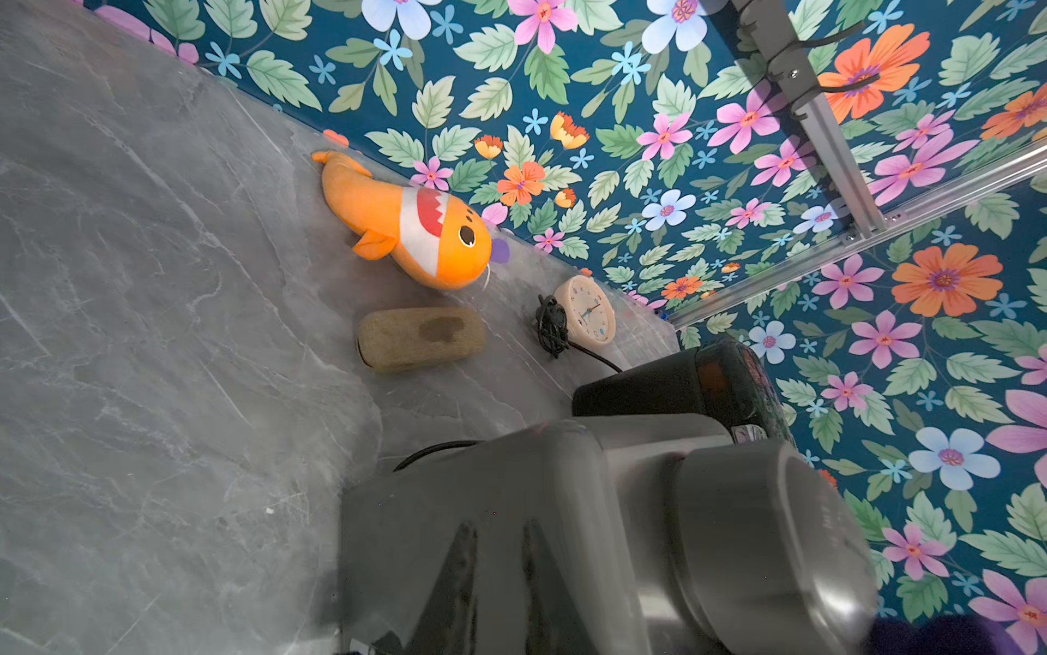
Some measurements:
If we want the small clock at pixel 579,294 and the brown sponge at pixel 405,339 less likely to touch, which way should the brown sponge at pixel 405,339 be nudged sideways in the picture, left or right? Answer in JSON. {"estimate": "left"}
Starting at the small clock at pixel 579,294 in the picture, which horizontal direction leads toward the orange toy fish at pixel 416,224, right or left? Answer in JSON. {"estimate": "left"}
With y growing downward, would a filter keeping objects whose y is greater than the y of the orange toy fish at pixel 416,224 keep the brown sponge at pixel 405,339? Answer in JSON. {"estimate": "yes"}
